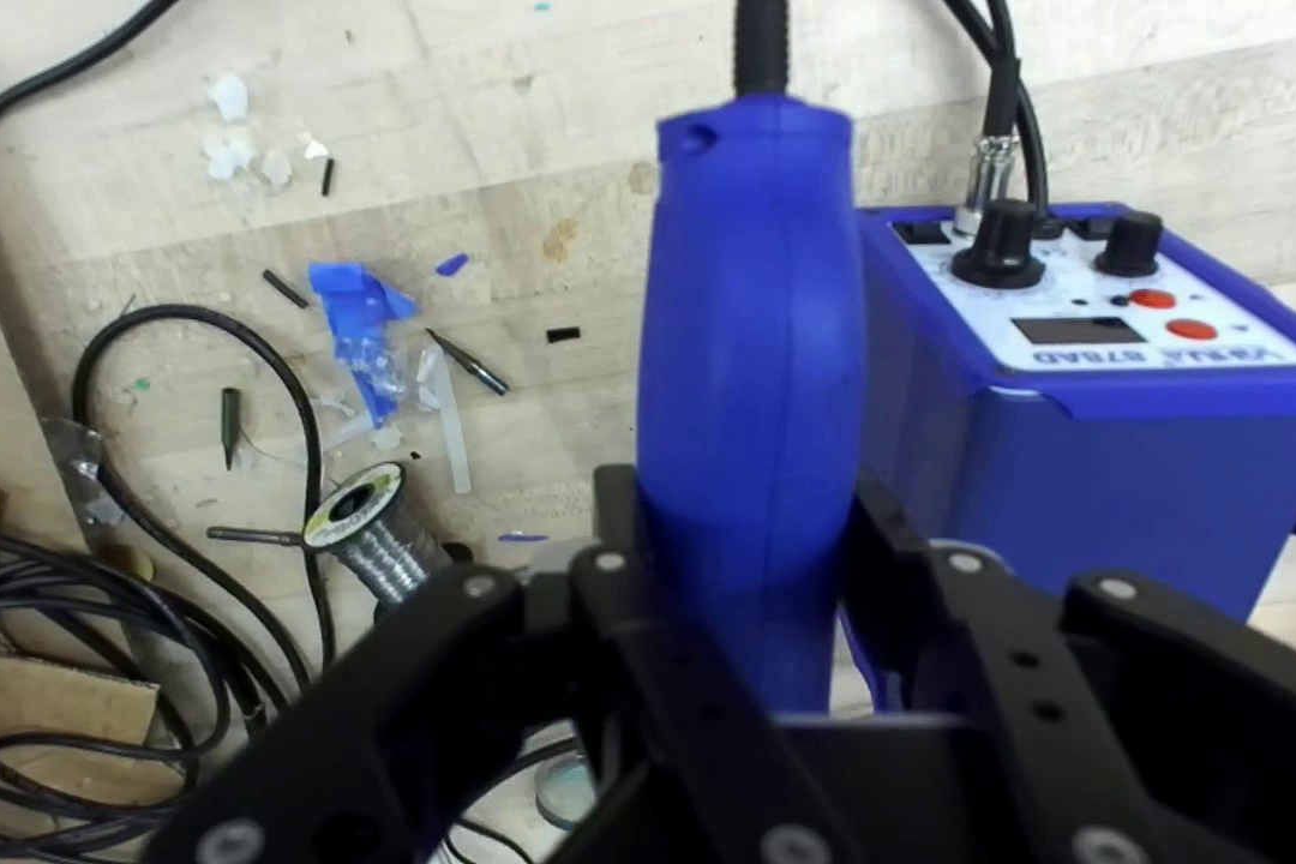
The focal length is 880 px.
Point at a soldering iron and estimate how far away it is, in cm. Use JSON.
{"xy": [753, 349], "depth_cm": 13.5}
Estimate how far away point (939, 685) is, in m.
0.114
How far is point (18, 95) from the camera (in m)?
0.316
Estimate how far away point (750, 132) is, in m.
0.139
